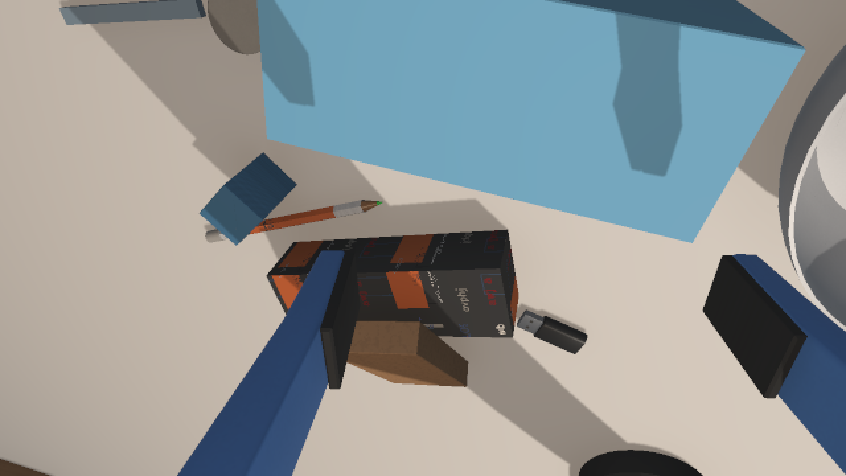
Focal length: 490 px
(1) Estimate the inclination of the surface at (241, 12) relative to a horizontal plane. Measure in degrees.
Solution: 0°
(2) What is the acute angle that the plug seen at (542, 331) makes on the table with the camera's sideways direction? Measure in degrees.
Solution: 19°
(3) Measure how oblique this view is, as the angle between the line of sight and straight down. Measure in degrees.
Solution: 38°
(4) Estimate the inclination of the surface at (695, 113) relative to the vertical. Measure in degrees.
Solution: 90°
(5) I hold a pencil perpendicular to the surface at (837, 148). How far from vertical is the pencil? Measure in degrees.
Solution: 0°
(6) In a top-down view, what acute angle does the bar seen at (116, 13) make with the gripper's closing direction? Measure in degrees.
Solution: 4°
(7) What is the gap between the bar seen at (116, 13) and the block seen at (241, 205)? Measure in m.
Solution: 0.073 m
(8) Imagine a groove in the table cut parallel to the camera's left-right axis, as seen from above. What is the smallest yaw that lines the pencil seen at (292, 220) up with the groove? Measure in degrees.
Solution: 20°
